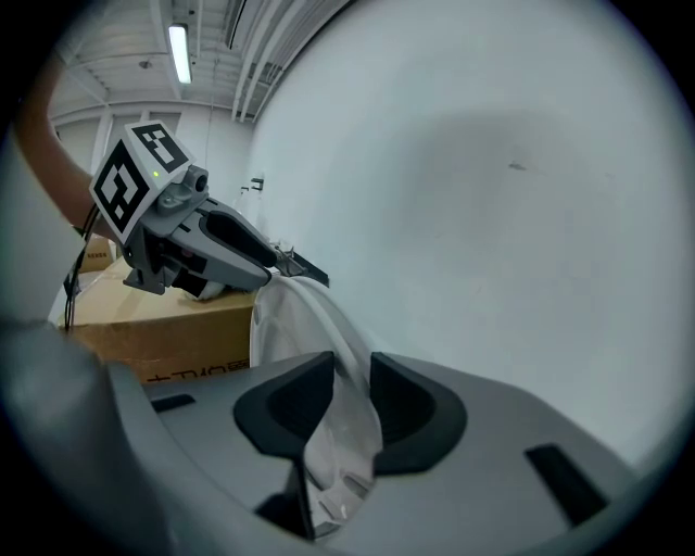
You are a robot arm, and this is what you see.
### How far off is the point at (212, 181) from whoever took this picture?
2.099m

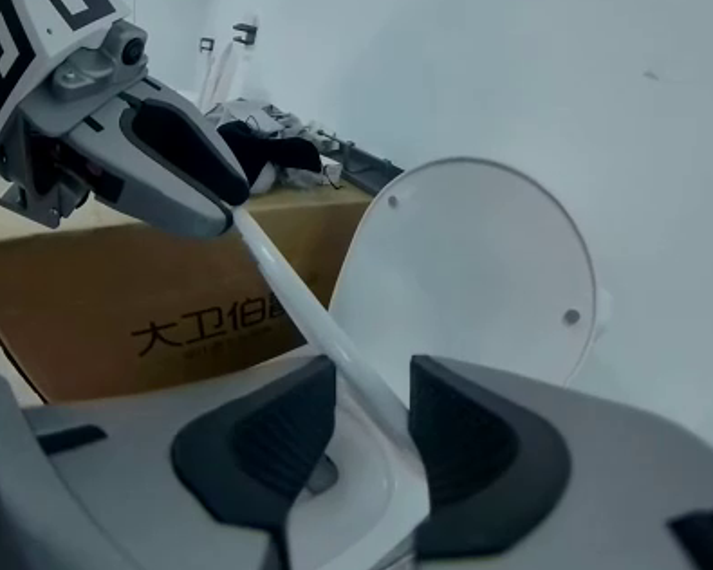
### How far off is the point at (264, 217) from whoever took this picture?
0.424m

